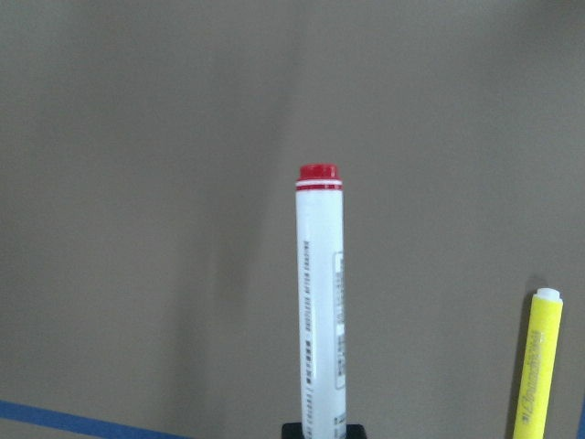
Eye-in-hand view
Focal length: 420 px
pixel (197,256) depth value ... 24.2 centimeters
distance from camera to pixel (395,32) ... 24.6 centimeters
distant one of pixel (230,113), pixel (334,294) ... pixel (230,113)
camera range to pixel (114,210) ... 23.9 centimeters
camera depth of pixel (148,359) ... 24.1 centimeters
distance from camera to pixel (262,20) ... 24.2 centimeters
